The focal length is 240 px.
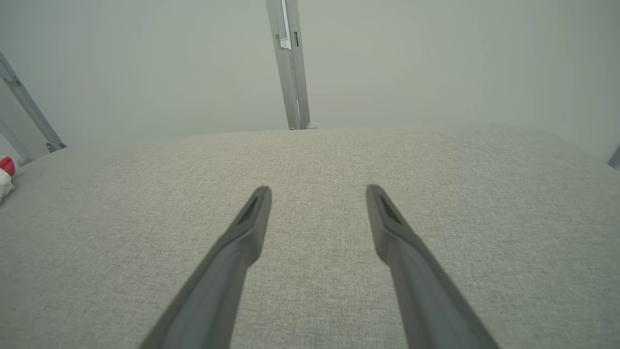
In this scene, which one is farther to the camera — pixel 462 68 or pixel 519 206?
pixel 462 68

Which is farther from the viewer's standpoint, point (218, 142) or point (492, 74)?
point (492, 74)

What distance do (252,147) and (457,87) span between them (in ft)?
1.92

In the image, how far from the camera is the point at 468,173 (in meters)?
0.28

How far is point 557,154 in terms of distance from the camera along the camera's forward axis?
0.31m

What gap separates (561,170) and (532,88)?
497 mm

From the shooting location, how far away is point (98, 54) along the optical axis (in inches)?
28.13

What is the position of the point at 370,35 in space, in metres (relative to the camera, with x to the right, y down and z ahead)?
(0.156, -0.354, 0.607)

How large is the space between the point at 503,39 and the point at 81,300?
0.88 m

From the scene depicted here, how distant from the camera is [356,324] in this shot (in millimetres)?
163

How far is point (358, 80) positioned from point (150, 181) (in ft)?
1.86

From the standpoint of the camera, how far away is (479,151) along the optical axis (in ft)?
1.05

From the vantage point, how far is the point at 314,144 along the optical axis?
1.237 ft

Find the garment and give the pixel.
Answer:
[5,174]

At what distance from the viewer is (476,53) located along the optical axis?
1.937 ft

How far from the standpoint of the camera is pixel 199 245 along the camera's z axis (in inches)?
8.91

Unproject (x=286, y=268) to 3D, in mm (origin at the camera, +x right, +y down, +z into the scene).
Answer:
(-19, 79, 199)

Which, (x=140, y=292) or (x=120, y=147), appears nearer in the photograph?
(x=140, y=292)
